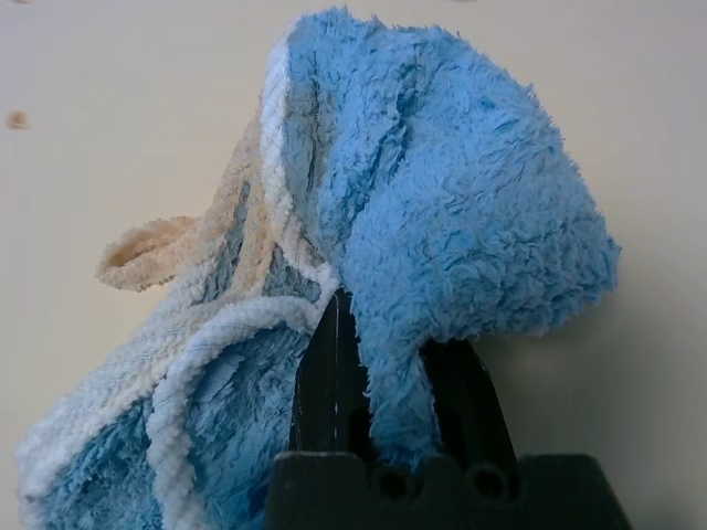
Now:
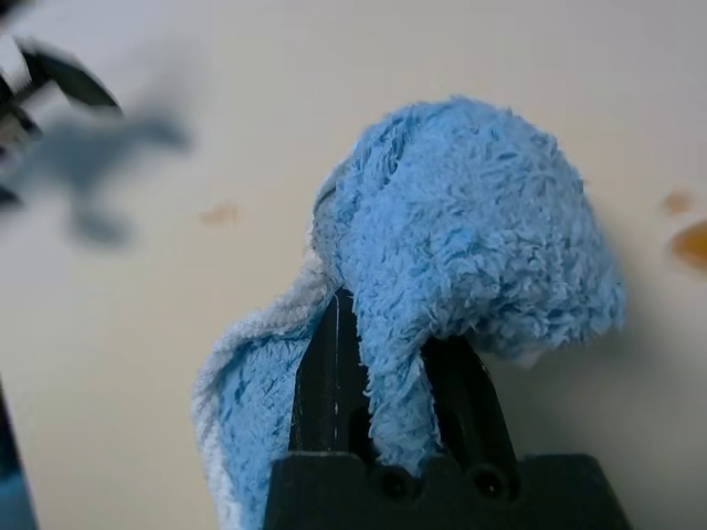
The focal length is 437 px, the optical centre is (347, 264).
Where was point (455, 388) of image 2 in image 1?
on the gripper
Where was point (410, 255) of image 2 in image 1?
moved
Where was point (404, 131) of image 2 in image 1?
moved
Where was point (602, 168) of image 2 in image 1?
out of view
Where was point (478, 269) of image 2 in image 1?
moved
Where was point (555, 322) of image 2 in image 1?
on the gripper
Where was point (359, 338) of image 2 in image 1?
on the gripper
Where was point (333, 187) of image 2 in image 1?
moved
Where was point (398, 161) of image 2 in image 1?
moved
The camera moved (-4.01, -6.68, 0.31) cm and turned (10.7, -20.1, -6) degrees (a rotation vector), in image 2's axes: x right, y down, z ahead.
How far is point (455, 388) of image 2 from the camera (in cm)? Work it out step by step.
Same point in image 1: it moves with the camera, so can't triangulate
Estimated depth ≈ 7.9 cm
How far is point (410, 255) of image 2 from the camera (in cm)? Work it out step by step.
Same point in image 1: it moved, so can't triangulate
Estimated depth ≈ 8.3 cm
